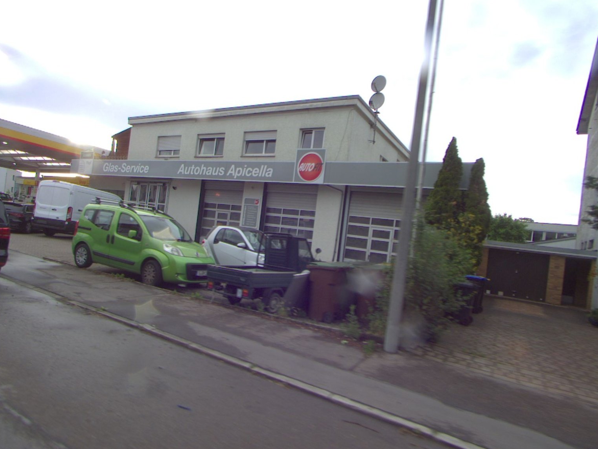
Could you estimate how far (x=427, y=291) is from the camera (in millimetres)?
7044

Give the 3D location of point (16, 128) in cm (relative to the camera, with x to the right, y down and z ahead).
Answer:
(-1841, -606, 2440)

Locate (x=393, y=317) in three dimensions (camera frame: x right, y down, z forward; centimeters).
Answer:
(135, 128, 556)

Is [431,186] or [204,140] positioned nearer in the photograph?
[431,186]

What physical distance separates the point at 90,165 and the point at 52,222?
875 cm

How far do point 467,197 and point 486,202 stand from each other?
0.65 metres

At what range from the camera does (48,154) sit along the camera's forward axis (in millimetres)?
29927

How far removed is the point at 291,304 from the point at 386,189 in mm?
10008

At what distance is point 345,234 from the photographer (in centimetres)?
1685

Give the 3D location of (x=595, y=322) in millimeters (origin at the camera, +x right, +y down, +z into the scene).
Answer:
(9750, 3139, 13236)

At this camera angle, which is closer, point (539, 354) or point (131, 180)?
point (539, 354)

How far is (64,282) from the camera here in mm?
7771

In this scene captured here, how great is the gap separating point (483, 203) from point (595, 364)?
7325 mm

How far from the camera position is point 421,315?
6.18 metres

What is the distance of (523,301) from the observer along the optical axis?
17570 millimetres

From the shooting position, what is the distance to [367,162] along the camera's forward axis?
18.9 metres

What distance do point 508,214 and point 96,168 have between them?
55.4m

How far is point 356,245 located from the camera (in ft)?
60.6

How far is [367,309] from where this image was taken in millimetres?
7555

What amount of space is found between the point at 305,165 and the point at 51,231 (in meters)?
12.5

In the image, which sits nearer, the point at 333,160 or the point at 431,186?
the point at 431,186

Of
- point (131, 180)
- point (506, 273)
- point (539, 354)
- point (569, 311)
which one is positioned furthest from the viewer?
point (131, 180)

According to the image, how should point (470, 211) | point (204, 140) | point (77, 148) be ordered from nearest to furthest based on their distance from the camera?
1. point (470, 211)
2. point (204, 140)
3. point (77, 148)
